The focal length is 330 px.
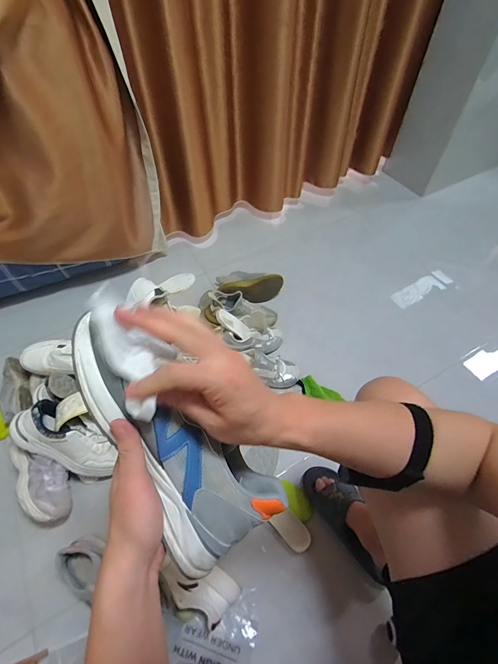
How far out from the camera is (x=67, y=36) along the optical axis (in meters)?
0.721

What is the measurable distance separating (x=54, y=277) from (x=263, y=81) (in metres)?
1.043

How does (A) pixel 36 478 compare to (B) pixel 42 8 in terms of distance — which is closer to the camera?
(B) pixel 42 8

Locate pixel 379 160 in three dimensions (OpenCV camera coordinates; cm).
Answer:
(69.2, -90.9, 174.2)

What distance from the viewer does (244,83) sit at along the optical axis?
1.261 meters

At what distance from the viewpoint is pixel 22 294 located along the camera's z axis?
4.246 ft

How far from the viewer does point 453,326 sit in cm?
147.0

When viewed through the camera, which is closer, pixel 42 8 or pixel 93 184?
pixel 42 8

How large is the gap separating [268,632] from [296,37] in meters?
1.670

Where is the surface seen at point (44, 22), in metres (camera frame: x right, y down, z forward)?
(-0.429, -0.647, 0.688)

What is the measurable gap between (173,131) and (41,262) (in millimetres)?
629

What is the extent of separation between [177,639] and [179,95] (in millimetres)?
1434

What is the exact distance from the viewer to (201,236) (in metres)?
1.489

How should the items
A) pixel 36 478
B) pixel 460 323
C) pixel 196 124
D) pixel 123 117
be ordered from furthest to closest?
pixel 460 323 → pixel 196 124 → pixel 123 117 → pixel 36 478

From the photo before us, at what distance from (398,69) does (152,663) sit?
72.93 inches

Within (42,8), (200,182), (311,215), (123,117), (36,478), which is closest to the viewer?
(42,8)

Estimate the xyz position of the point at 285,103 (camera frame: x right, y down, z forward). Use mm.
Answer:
(134, -833, 1198)

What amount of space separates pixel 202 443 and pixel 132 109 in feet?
3.280

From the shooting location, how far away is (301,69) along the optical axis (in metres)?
1.161

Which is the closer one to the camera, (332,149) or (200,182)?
(200,182)

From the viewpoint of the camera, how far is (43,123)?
2.682ft

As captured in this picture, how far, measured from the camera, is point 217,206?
1.497 metres

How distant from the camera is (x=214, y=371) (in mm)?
275
